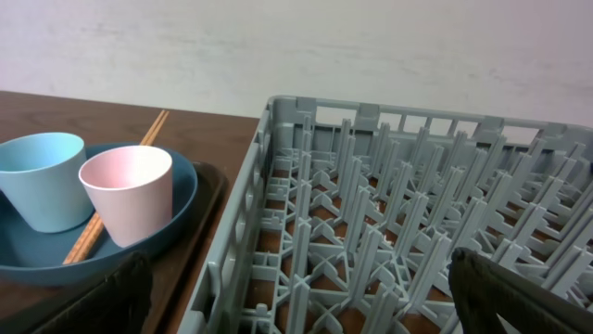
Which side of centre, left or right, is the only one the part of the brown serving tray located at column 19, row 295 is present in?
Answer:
Left.
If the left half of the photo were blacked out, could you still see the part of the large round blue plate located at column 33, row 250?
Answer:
No.
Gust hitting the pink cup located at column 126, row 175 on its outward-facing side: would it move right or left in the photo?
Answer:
Right.
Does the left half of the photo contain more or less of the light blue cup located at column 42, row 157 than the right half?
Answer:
More.
